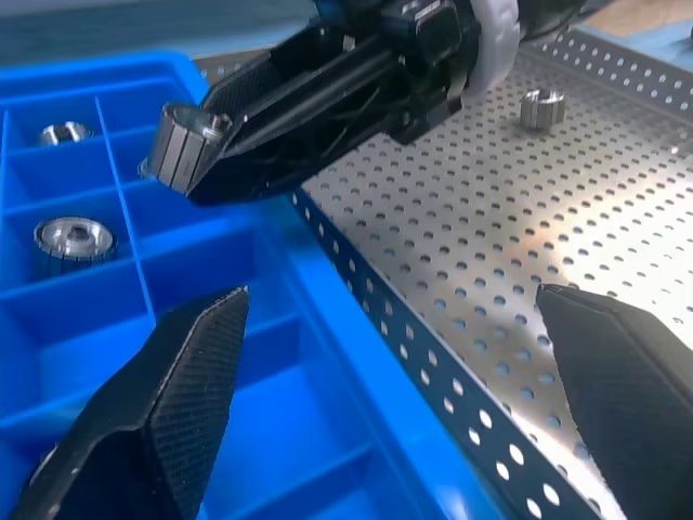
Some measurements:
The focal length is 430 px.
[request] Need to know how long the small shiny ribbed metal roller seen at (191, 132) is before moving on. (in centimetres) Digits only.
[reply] 2.7
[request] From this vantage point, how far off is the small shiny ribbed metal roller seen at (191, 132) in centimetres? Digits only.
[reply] 12.3
